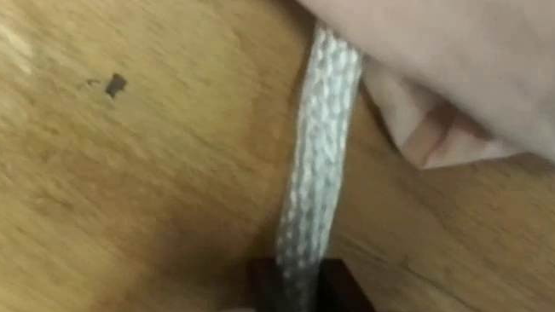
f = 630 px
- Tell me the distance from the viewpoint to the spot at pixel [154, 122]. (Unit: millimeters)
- 169 millimeters
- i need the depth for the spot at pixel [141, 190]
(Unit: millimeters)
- 173 millimeters
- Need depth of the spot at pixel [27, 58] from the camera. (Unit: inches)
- 6.3 inches
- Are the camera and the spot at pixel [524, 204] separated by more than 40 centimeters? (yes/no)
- no
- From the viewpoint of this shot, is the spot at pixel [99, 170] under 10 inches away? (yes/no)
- yes
